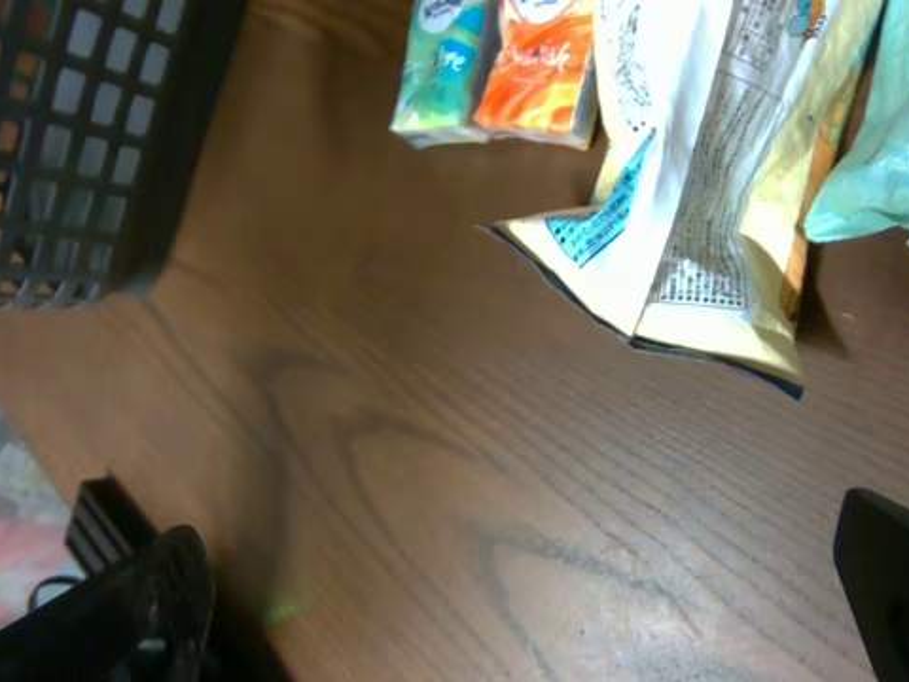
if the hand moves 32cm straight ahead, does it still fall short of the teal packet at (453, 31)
no
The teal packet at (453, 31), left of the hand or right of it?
Left, that's it.
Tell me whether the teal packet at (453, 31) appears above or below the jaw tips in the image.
The teal packet at (453, 31) appears above the jaw tips in the image.
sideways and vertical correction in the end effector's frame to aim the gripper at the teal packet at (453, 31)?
Shift 2.6cm left and 8.3cm up.
